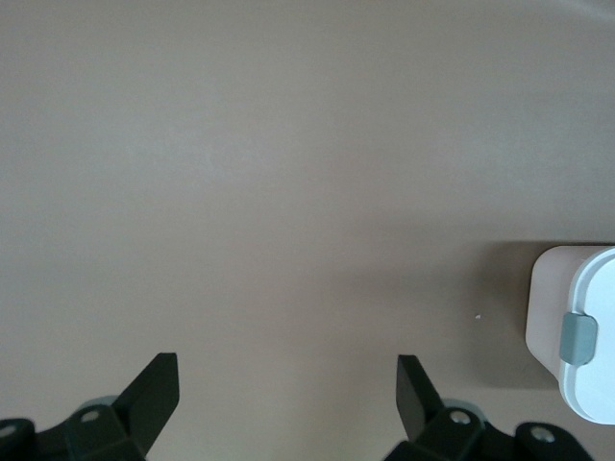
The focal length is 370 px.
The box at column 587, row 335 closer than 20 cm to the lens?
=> No.
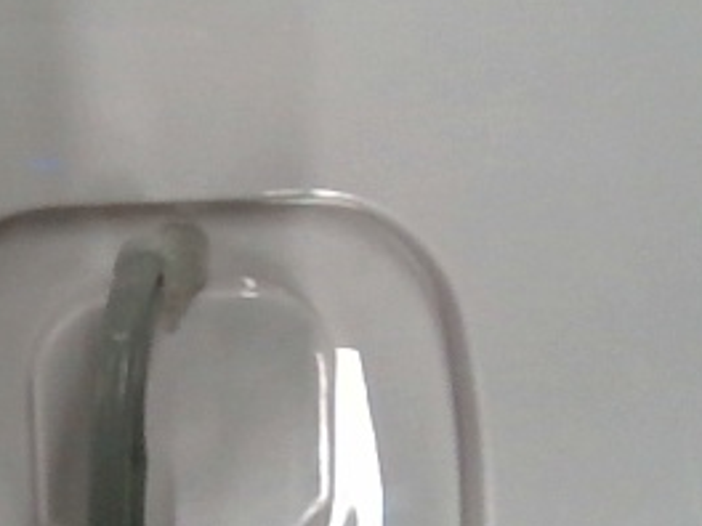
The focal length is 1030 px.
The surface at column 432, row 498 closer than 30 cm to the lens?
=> Yes.
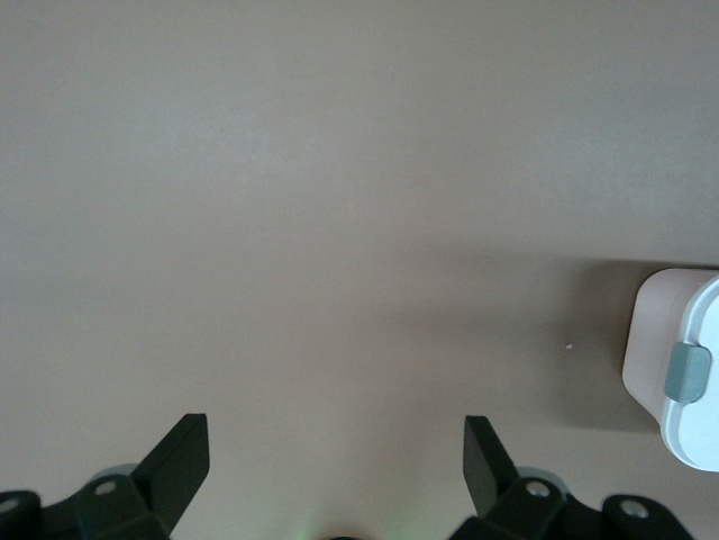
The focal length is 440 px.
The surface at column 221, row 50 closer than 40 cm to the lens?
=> No.
